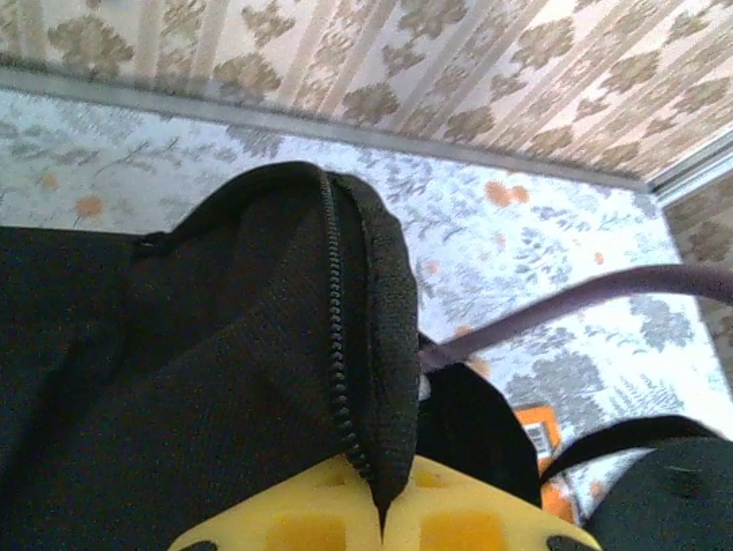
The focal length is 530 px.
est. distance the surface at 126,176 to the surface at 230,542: 0.465 m
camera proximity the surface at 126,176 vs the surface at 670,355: the surface at 126,176
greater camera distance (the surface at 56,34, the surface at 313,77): the surface at 313,77
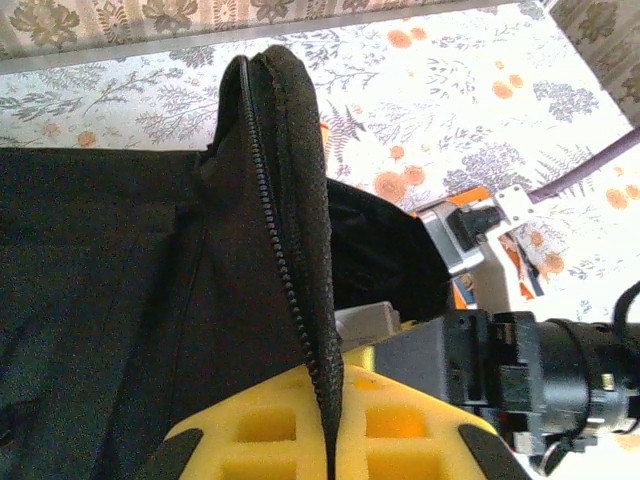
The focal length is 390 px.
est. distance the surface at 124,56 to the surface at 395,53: 0.381 m
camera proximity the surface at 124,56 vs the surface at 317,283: the surface at 317,283
